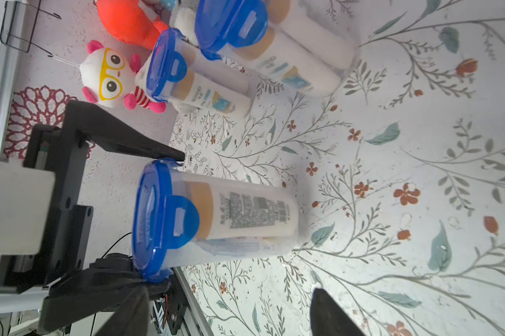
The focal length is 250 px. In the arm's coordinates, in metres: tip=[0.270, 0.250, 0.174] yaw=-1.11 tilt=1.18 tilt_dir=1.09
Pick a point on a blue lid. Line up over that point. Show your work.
Blue lid: pixel (167, 67)
Going straight down, the gripper lands at: (411, 288)
Gap right in the image ≈ -0.150 m
Gap up in the image ≈ 0.224 m
Image right, in the arm's axes = (cos(yaw), sin(yaw)) = (cos(-1.11), sin(-1.11)) = (0.445, -0.896)
Image up, in the arm's axes = (-sin(yaw), cos(yaw)) = (0.896, 0.445)
Move = gap right × image right + gap up × image up = -0.150 × (0.445, -0.896) + 0.224 × (0.896, 0.445) = (0.134, 0.234) m
New position = tip + move = (0.270, 0.250) + (0.134, 0.234) = (0.404, 0.484) m
Distance to move = √(0.134² + 0.234²) = 0.270 m
Lined up before moving (within 0.02 m)? 0.270 ≥ 0.02, so no
